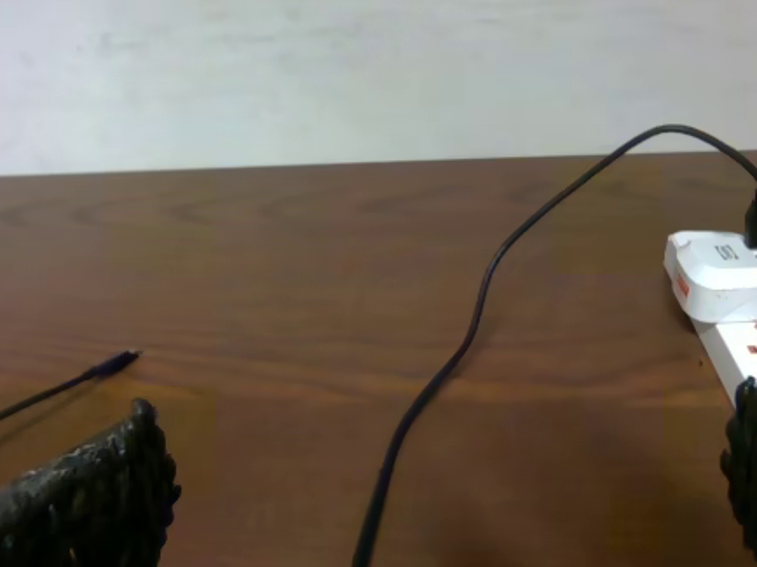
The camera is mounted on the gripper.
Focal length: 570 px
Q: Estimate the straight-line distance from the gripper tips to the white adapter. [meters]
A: Approx. 0.274 meters
